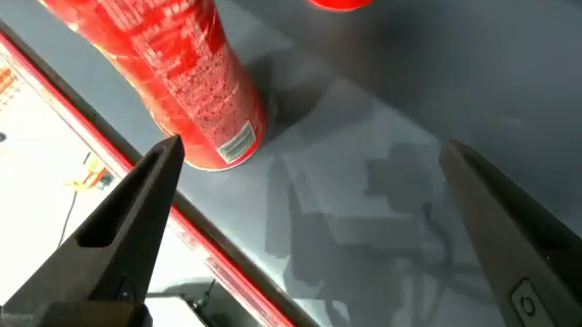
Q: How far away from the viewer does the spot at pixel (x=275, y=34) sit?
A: 26.6cm, roughly.
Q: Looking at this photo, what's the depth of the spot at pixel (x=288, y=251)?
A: About 21.2cm.
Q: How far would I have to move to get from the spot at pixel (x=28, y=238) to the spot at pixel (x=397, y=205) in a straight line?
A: They're about 142.2cm apart.
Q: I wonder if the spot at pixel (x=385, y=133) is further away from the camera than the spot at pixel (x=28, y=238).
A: no
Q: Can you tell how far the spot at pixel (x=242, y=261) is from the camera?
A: Close to 21.4cm.
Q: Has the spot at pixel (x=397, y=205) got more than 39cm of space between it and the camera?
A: no
